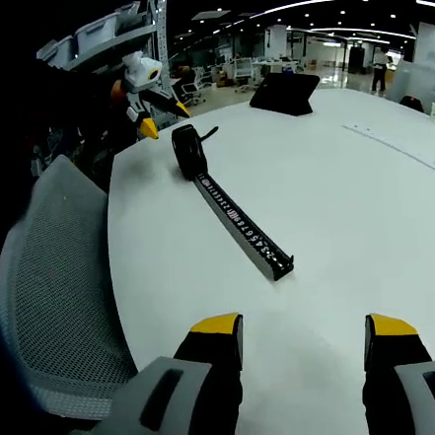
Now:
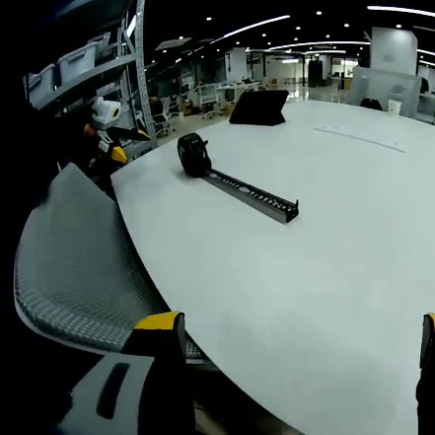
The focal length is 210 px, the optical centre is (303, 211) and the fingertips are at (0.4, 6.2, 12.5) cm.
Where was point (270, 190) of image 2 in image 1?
[263, 228]
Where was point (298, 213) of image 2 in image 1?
[292, 268]
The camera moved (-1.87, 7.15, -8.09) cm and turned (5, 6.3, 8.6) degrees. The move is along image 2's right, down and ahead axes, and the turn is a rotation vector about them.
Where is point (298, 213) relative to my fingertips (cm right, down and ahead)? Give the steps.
In image 1: (292, 268)
Lens distortion: small
Corrected for the turn = (292, 268) rotated by (-5, -6.3, -8.6) degrees = (278, 292)
Disparity in y = 292 − 213 = 79 px
Pixels from centre = 292 − 211 = 81 px
Depth = (focal length × move down − pixels from centre × move ahead) ÷ disparity = (210 × 7.15 − 81 × (-8.09)) ÷ 79 = (1501.5 − (-655.29)) ÷ 79 = 2156.79 ÷ 79 = 27.3 cm
Right of the camera = (x − centre x) × depth ÷ focal length = (298 − 303) × 27.3 ÷ 210 = -0.7 cm
Down from the camera = (y − centre y) × depth ÷ focal length = (213 − 211) × 27.3 ÷ 210 = 0.3 cm
From the fingertips = (right, down, depth) − fingertips = (-0.7, 0.3, 27.3) − (0.4, 6.2, 12.5) = (-1.1, -5.9, 14.8) cm
Between the fingers? no
